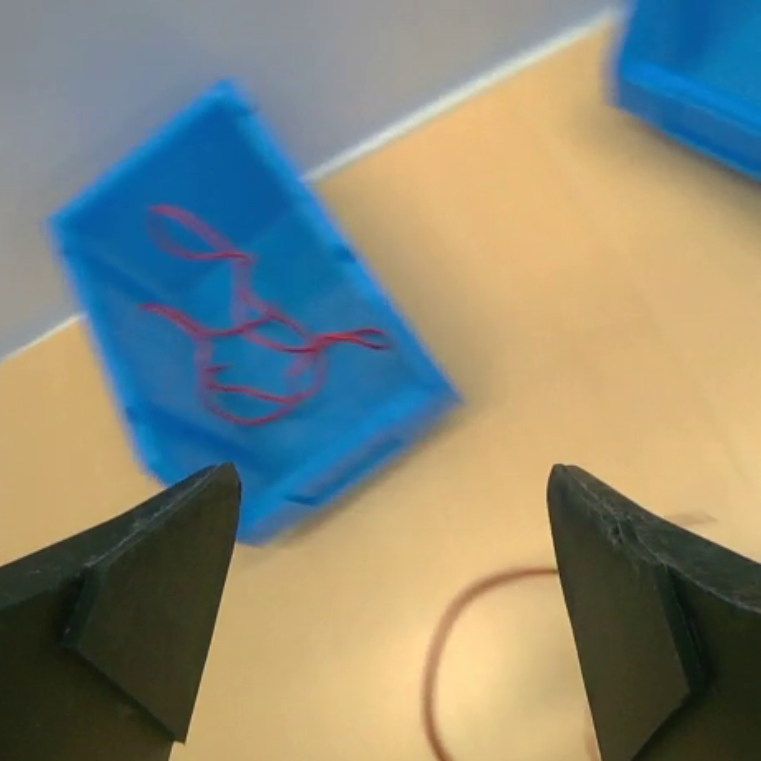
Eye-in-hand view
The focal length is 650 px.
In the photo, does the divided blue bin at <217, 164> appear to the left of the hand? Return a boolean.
True
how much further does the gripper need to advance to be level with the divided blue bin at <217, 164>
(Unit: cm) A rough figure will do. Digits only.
31
